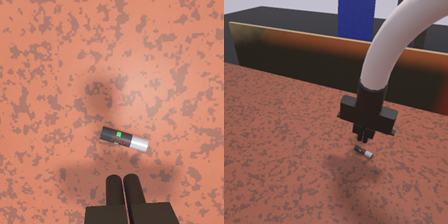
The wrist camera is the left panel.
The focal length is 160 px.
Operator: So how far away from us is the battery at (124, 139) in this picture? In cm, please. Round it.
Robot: 16
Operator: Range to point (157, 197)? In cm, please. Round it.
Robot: 18
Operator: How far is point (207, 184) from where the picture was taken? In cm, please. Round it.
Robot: 18
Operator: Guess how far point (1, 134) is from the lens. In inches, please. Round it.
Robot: 7
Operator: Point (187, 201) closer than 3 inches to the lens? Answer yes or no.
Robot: No.
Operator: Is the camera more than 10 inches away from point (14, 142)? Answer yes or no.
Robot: No.
